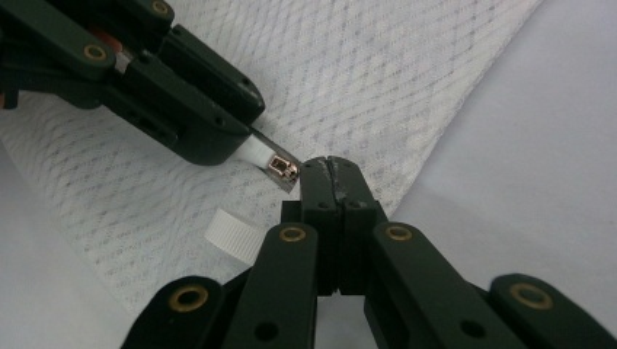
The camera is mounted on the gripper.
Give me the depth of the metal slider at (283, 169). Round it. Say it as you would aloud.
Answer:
five inches
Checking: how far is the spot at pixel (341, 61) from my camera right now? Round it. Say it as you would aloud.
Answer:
five inches
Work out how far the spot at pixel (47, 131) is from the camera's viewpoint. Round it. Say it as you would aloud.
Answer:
six inches
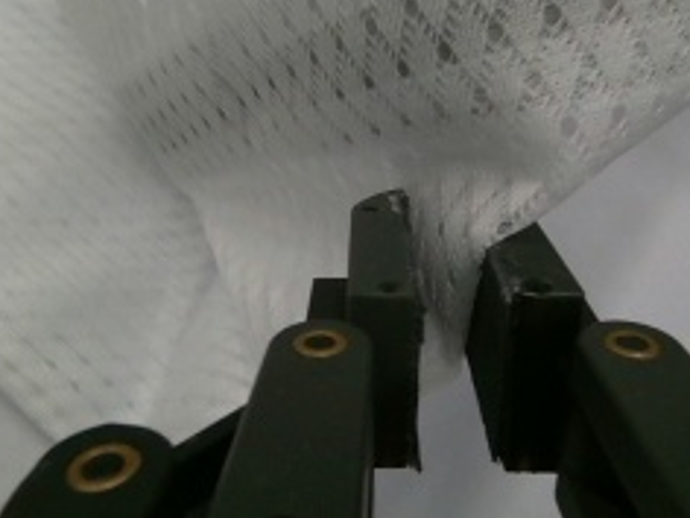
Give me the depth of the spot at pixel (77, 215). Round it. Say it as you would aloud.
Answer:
seven inches
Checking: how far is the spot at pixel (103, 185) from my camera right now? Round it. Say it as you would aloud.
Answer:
seven inches
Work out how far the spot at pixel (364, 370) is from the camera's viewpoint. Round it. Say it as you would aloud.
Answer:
three inches
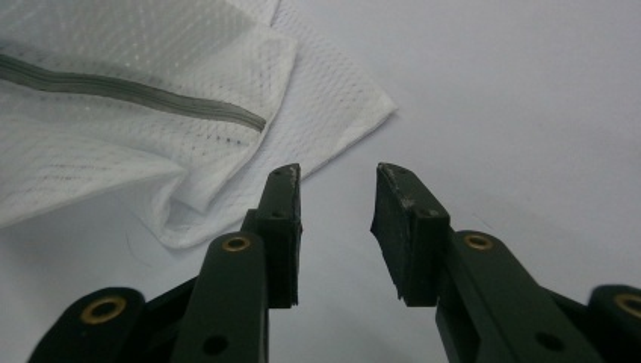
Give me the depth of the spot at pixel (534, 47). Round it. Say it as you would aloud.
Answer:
eight inches
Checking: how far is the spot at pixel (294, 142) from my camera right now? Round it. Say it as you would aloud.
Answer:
eight inches
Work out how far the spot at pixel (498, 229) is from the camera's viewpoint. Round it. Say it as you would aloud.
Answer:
six inches
